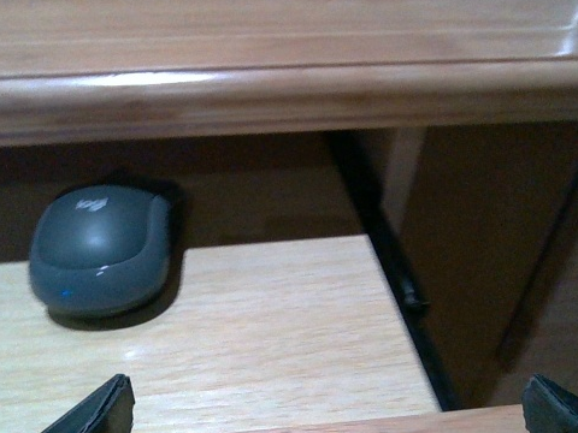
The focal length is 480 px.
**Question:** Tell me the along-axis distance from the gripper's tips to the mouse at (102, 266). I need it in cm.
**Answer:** Approximately 8 cm.

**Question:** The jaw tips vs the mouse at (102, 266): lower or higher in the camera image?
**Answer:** The jaw tips are lower in the camera image.

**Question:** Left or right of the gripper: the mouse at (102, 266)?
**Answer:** Left, as far as I can tell.

